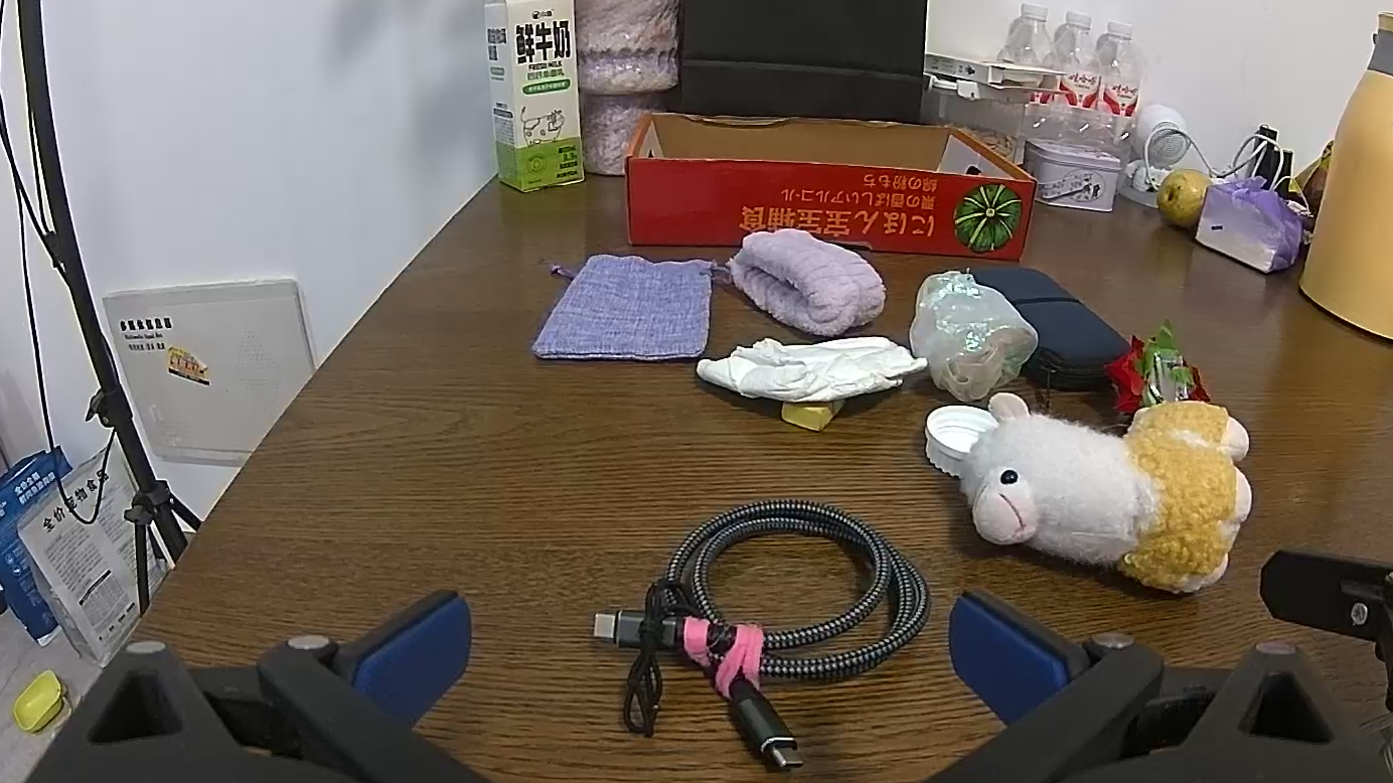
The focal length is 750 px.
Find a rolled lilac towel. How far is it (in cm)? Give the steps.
Location: (805, 285)
Endpoints: (788, 325), (823, 242)
Apparent size = √((823 - 788)² + (325 - 242)²) = 90 px
Actual size ≈ 5.5 cm
Depth = focal length × actual size / apparent size = 750 × 5.5 / 90 = 45.8 cm
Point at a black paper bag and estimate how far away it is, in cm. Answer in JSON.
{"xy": [805, 4], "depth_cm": 67.4}
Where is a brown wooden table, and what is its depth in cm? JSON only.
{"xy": [475, 446], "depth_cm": 34.1}
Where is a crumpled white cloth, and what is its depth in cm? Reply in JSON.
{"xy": [805, 366], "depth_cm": 34.6}
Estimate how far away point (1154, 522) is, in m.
0.237
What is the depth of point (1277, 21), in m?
0.714
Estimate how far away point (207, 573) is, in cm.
25.6
